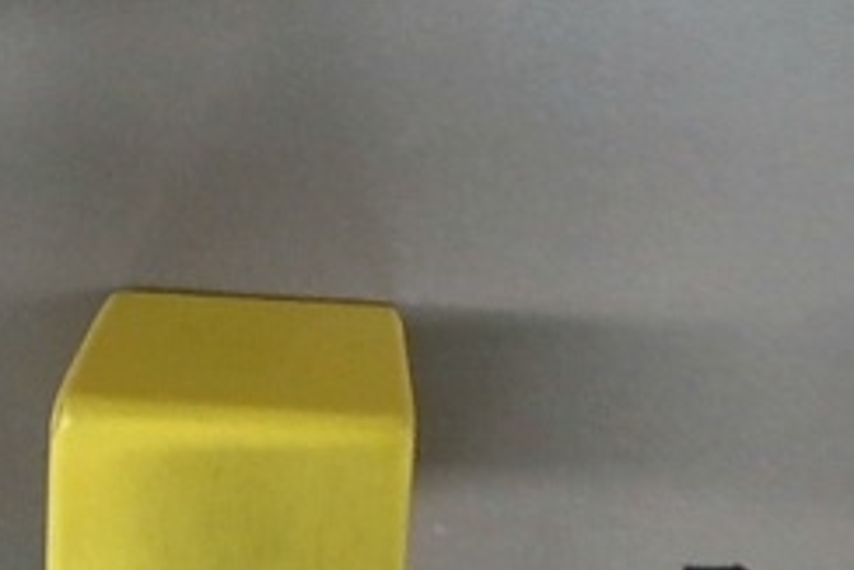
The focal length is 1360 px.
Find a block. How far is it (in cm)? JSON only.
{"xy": [229, 519], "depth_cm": 18.4}
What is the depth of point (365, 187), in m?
0.222
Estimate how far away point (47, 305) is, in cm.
22.4
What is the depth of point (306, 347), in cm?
20.5
